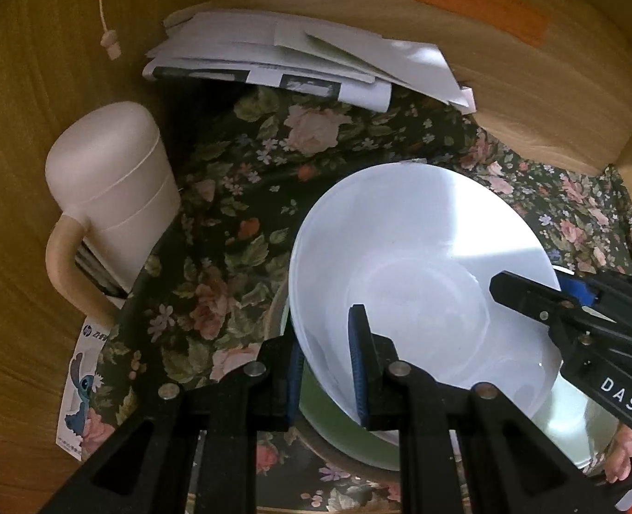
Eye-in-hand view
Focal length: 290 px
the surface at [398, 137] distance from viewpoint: 10.5 inches.
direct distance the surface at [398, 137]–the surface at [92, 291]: 11.7 inches.
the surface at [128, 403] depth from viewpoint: 5.1 inches.
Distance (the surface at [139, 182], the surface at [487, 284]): 8.3 inches.
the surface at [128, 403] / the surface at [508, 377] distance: 8.6 inches.
